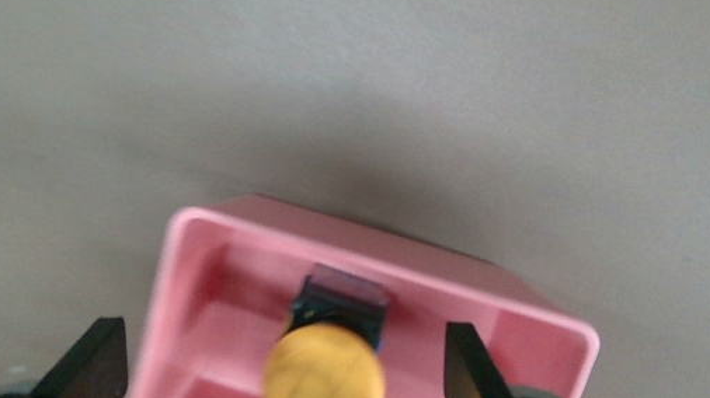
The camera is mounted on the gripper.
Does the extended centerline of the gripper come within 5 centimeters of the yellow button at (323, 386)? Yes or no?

yes

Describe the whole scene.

A pink open-topped container rests on a plain grey surface, partly cut off by the bottom of the frame. A round yellow item and a dark item with a translucent top can be seen at the container. Dark gripper fingers reach in from the lower edge, and the picture is somewhat blurry.

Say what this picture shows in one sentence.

A gripper's dark fingers are at a pink container with a round yellow object and a dark object, on a grey surface.

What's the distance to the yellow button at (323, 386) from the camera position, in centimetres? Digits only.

17.0

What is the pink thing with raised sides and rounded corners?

An open plastic bin or tray

